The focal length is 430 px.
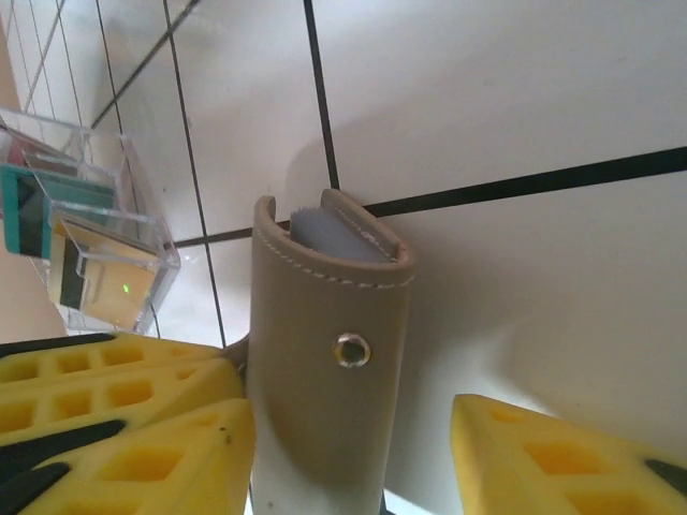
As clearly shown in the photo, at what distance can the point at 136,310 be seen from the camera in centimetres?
27.6

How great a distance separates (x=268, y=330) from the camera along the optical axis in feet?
0.305

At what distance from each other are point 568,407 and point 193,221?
182mm

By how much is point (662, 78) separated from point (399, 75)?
0.057 m

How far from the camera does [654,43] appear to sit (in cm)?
6.9

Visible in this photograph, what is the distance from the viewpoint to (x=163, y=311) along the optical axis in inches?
10.68

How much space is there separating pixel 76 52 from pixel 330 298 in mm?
356

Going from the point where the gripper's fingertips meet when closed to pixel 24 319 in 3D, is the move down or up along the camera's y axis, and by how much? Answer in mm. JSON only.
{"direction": "down", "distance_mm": 48}

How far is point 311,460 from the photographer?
0.308ft

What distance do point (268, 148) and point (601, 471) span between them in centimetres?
13.4

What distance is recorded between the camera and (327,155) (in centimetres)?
13.2

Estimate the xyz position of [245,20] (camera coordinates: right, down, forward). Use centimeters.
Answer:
(-3.5, -8.7, 15.2)

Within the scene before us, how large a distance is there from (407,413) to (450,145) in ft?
0.251

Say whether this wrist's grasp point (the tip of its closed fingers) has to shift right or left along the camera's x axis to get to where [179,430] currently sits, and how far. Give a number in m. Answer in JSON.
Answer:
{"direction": "left", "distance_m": 0.031}

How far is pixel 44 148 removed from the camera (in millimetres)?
229

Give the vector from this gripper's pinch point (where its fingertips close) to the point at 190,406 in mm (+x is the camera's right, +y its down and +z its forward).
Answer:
(-40, 1, 11)

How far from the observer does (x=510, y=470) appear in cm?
6.2

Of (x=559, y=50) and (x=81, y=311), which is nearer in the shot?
(x=559, y=50)

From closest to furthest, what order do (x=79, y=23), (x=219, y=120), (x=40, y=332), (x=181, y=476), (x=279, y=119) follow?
(x=181, y=476) → (x=279, y=119) → (x=219, y=120) → (x=79, y=23) → (x=40, y=332)

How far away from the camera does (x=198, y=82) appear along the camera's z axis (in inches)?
7.31

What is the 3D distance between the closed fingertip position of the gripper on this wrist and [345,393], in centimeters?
1.2

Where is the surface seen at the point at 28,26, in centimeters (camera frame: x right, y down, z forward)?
(-32.3, -24.2, 43.2)

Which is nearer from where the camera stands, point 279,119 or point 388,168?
point 388,168

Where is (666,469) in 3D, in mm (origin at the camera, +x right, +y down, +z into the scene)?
(46, 30, 60)

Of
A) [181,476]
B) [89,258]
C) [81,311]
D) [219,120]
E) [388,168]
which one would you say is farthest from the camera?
[81,311]

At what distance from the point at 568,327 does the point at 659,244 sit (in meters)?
0.023

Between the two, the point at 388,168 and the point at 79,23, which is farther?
the point at 79,23
